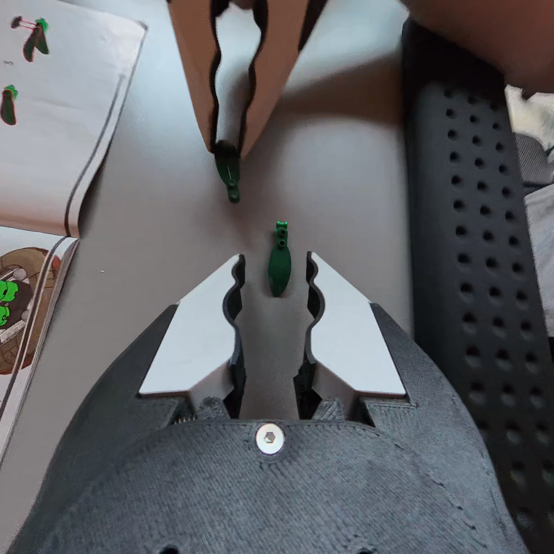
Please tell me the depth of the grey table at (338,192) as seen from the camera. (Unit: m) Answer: Approximately 0.191 metres.
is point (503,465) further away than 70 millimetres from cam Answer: Yes.
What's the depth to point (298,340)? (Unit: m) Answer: Approximately 0.160 metres.
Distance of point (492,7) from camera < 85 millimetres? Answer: No.
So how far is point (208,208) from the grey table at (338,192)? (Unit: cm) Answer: Approximately 10.5 centimetres.
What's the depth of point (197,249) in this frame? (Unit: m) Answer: Approximately 0.163 metres.
